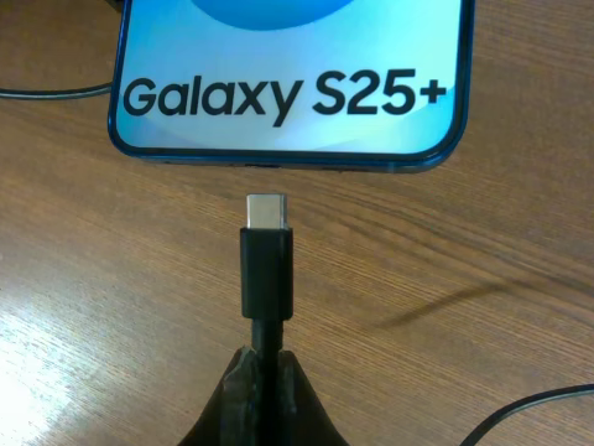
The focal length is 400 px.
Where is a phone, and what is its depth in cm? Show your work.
Location: (319, 84)
Edges: (113, 85), (468, 85)
Span in pixels = 468 − 113 = 355 px
True span ≈ 7.7 cm
Distance from the camera = focal length × true span / span in pixels = 400 × 7.7 / 355 = 8.7 cm
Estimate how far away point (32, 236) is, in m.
0.374
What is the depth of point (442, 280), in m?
0.284
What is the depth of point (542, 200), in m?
0.281
